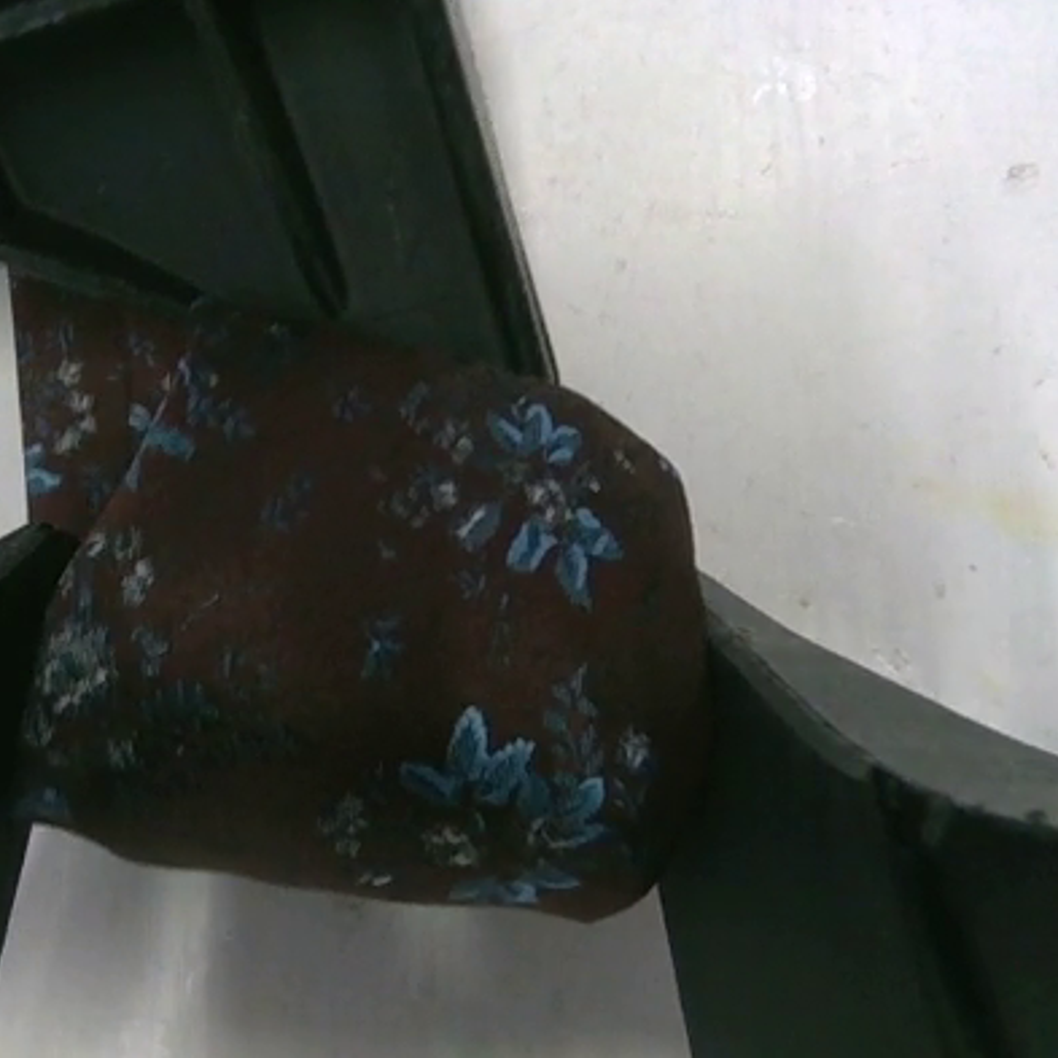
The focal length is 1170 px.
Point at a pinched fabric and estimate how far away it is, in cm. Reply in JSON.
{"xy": [364, 701], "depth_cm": 10.1}
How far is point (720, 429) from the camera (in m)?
0.171
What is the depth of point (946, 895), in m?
0.062
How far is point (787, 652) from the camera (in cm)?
10.2
